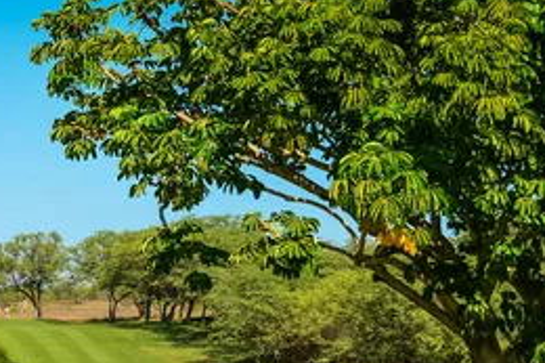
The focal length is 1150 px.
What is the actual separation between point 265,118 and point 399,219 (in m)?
3.68

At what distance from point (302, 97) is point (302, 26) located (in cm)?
128

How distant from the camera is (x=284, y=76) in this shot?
21053 mm

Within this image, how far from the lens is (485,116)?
1961 cm

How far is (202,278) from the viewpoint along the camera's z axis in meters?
22.5

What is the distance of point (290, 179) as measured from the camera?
2365cm

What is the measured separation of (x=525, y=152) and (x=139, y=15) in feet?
28.0

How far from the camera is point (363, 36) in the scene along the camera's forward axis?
68.5ft

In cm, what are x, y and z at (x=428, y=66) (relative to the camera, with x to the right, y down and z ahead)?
(274, -201, 2027)

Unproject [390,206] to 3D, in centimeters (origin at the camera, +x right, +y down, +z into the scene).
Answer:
(195, 41, 1892)

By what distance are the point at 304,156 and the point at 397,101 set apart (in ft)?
10.2

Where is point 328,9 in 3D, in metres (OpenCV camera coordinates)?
(1.00, -3.06, 20.87)

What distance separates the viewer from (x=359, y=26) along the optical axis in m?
21.0

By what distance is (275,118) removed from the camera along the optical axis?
2092cm

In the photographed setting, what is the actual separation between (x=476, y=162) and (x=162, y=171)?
5.92m

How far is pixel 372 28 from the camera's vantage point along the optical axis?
21102mm

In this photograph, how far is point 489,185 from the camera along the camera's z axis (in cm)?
2096

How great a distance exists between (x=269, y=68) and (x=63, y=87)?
501 centimetres
